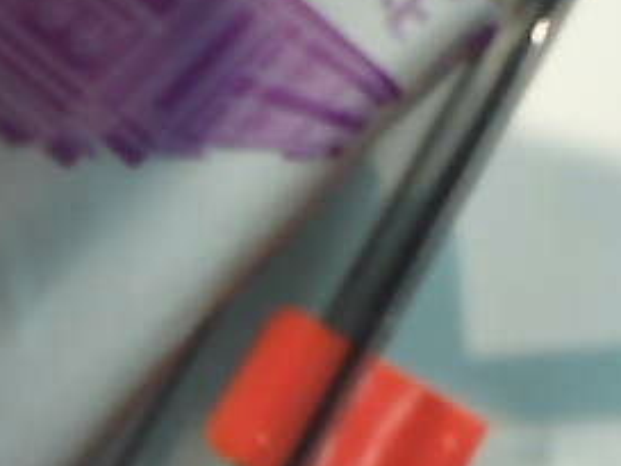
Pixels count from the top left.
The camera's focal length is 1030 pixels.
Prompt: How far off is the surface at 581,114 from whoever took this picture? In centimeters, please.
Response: approx. 23.0 centimeters

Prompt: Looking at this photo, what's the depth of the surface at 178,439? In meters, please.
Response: approx. 0.212 meters

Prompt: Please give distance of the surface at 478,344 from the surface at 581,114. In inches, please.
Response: approx. 2.3 inches

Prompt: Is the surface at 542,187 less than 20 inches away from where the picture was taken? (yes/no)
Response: yes

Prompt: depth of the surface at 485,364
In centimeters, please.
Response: approx. 21.9 centimeters

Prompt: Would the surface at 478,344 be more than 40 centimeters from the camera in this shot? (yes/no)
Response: no

